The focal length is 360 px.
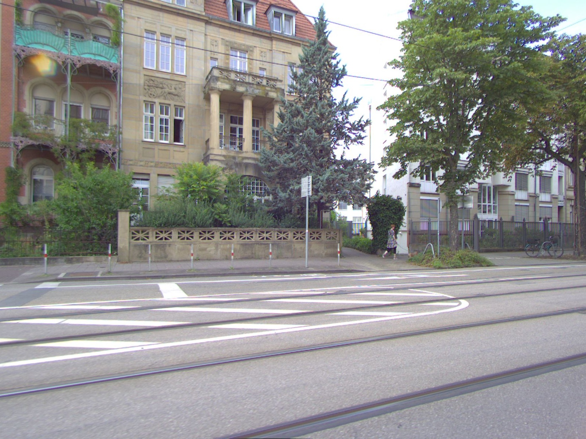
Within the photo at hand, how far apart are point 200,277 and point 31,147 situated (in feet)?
43.8

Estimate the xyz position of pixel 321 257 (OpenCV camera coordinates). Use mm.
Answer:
(1329, 1699, 16904)

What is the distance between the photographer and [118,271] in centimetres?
1128

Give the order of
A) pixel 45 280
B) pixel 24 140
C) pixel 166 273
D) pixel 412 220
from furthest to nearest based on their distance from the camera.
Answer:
pixel 412 220, pixel 24 140, pixel 166 273, pixel 45 280

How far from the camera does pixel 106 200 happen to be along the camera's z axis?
14379 mm

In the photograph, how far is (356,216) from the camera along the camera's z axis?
71.6m

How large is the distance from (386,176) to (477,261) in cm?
1923

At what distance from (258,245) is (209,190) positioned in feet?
11.9

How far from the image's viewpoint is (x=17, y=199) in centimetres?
1575

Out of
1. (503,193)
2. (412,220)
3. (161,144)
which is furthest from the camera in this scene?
(503,193)

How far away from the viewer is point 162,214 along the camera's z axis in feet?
48.8

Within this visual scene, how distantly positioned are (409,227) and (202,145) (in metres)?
17.1

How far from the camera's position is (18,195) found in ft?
56.7

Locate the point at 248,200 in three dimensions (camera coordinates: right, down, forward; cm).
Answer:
(-225, -93, 1813)

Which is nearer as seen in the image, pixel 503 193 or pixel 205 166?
pixel 205 166

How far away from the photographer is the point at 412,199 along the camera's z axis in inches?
1165

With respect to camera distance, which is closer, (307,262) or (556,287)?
(556,287)

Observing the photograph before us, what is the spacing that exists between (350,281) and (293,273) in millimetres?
2971

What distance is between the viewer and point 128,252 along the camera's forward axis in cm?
1425

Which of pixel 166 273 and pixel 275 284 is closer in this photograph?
pixel 275 284

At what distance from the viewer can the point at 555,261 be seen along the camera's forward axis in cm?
1773

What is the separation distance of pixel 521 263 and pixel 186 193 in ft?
52.8

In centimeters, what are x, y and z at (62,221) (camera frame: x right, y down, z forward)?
(-911, 8, 1377)
